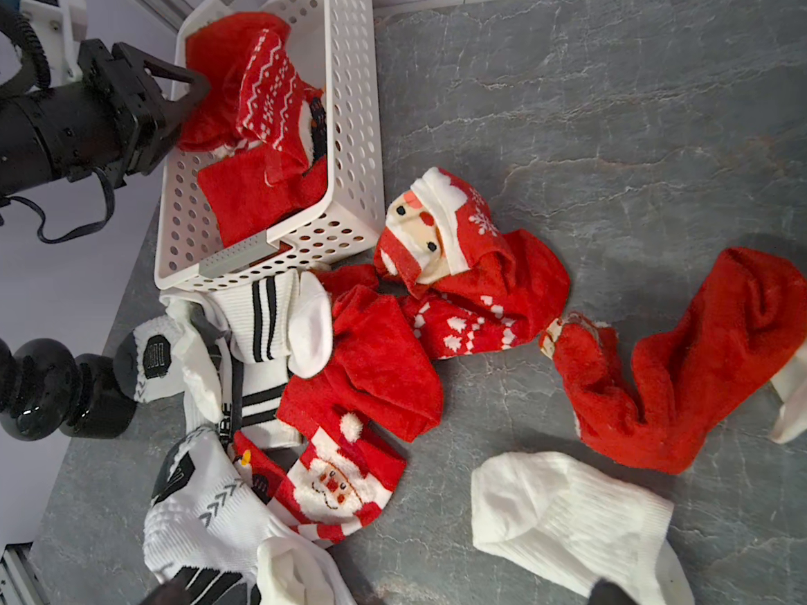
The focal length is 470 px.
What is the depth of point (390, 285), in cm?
37.5
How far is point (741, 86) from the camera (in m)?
0.270
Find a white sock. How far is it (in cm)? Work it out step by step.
Pixel: (571, 520)
Edges: (570, 590), (623, 481)
Apparent span = sqrt((623 - 570)^2 + (590 - 481)^2) = 121 px
Real span: about 5.9 cm
Distance from the camera = focal length * real span / apparent span = 470 * 5.9 / 121 = 22.9 cm
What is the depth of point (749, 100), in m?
0.266
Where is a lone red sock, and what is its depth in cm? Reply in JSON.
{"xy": [707, 361], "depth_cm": 21.5}
